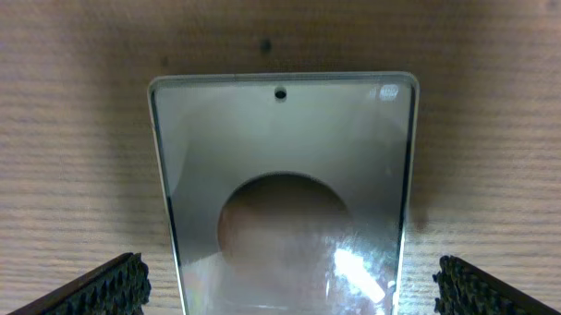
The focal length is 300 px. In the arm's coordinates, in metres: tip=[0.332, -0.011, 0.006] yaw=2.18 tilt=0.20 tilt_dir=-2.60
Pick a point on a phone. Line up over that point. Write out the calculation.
Phone: at (281, 203)
Going straight down, the gripper lands at: (294, 257)
Gap right in the image ~ -0.004 m
Gap up in the image ~ 0.020 m
Image right, in the arm's axes = (cos(yaw), sin(yaw)) = (cos(2.18), sin(2.18)) = (-0.572, 0.820)
Image up, in the arm's axes = (-sin(yaw), cos(yaw)) = (-0.820, -0.572)
Move = gap right * image right + gap up * image up = -0.004 * (-0.572, 0.820) + 0.020 * (-0.820, -0.572) = (-0.014, -0.015) m
Target = tip + move = (0.332, -0.011) + (-0.014, -0.015) = (0.318, -0.026) m
Length of the move = sqrt((-0.014)**2 + (-0.015)**2) = 0.021 m
Already lined up (within 0.02 m)? 0.021 >= 0.02, so no
